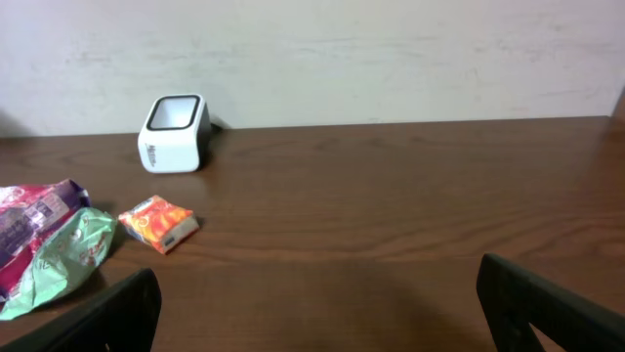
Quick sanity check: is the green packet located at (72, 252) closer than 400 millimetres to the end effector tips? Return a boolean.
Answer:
true
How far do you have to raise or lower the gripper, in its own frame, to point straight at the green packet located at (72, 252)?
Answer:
124 millimetres down
